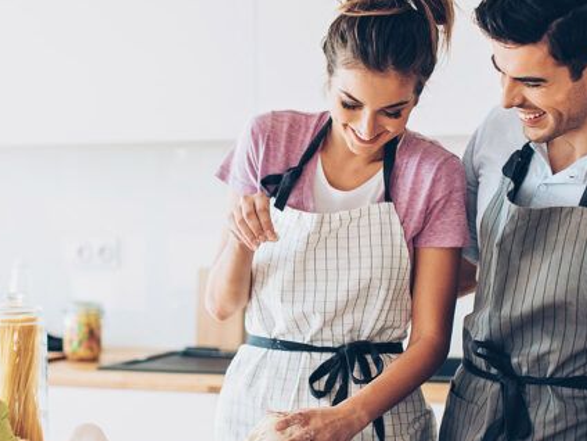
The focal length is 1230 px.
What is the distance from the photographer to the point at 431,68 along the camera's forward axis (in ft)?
6.48

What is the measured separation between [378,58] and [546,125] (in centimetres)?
29

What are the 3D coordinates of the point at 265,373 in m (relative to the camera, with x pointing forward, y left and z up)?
(2.08, 0.05, -0.26)

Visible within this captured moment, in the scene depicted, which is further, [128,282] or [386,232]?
[128,282]

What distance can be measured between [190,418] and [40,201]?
1143mm

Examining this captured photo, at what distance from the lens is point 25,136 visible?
3.55 metres

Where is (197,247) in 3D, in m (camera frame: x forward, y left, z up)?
(3.80, 0.30, -0.08)

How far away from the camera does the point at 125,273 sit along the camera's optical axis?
3.89 m

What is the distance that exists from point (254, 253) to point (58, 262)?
1986 mm

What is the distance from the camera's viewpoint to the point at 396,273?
2.03 m

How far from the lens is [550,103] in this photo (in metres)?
1.95

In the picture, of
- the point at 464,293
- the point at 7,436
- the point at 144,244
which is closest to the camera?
the point at 7,436

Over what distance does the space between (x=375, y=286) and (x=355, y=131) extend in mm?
261

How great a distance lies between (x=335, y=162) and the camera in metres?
2.13

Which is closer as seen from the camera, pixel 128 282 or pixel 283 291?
pixel 283 291

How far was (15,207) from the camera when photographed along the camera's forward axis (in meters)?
4.02

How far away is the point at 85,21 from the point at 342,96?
168 cm

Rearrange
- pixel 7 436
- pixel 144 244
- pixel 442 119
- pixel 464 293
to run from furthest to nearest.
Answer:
pixel 144 244 → pixel 442 119 → pixel 464 293 → pixel 7 436

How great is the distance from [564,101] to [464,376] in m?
0.51

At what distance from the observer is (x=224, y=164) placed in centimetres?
223

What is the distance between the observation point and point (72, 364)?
138 inches

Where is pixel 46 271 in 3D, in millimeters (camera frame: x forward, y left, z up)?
(3970, 795, -163)
